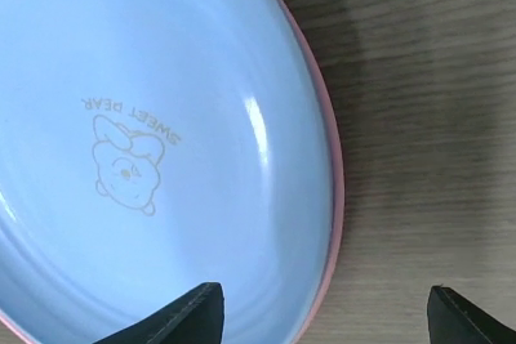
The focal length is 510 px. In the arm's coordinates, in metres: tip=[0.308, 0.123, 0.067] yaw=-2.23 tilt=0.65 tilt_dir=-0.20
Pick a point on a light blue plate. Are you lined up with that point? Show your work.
Light blue plate: at (125, 151)
Going straight down, the gripper lands at: (367, 243)
Offset right in the image ≈ -0.094 m
Offset up in the image ≈ 0.033 m
Image right, in the arm's axes = (cos(yaw), sin(yaw)) = (cos(-2.23), sin(-2.23)) = (-0.612, -0.790)
Image up, in the arm's axes = (-sin(yaw), cos(yaw)) = (0.790, -0.612)
Move = offset right × image right + offset up × image up = -0.094 × (-0.612, -0.790) + 0.033 × (0.790, -0.612) = (0.084, 0.054) m
New position = tip + move = (0.308, 0.123) + (0.084, 0.054) = (0.392, 0.177) m
Length of the move = √(0.084² + 0.054²) = 0.100 m
Lined up (within 0.02 m)? 0.100 ≥ 0.02, so no
